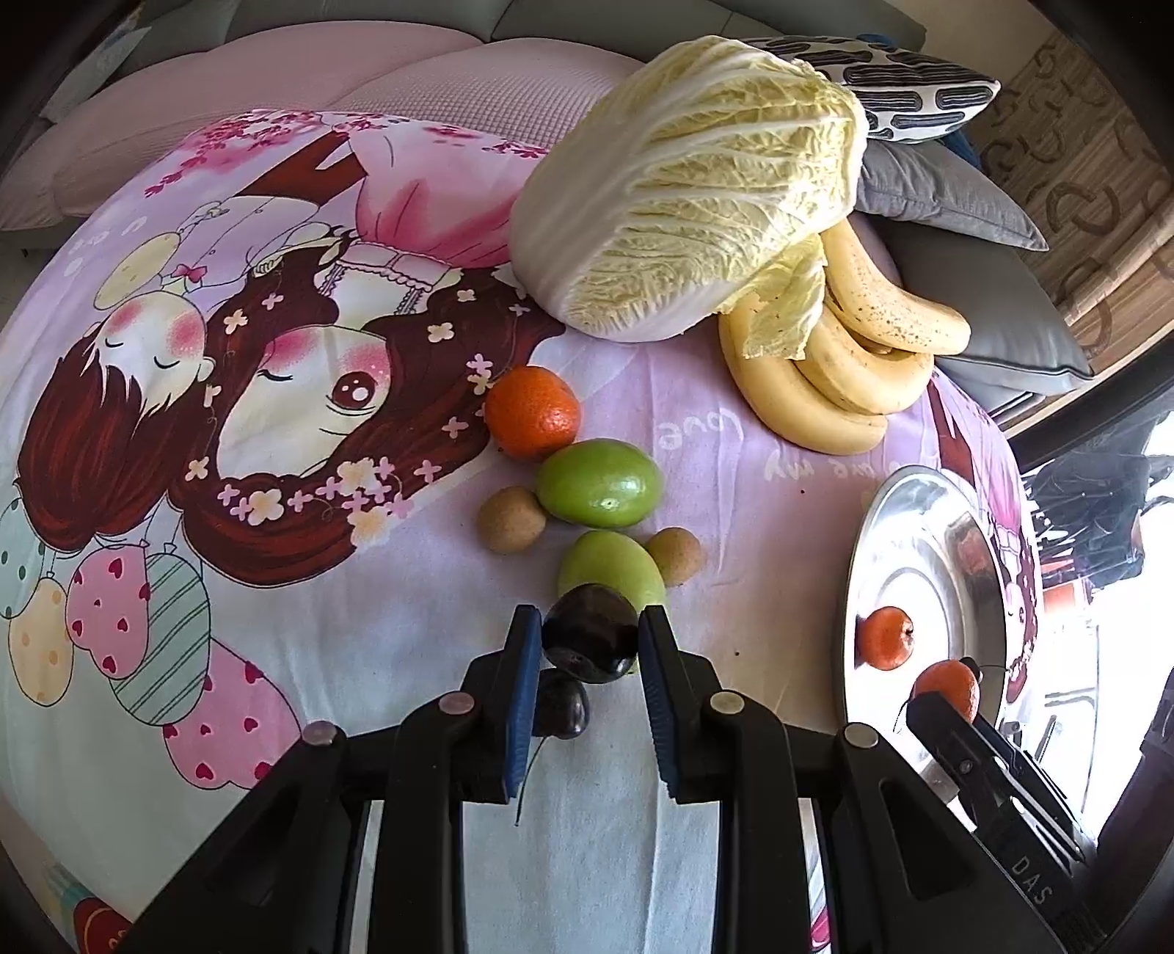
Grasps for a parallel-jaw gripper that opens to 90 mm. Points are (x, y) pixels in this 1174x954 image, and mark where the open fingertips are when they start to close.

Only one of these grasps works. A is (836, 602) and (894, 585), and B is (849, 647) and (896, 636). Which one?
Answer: B

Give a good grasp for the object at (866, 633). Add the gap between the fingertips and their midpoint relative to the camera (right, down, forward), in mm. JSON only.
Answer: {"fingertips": [[861, 591], [880, 691]], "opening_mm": 62, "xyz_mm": [164, 79, 211]}

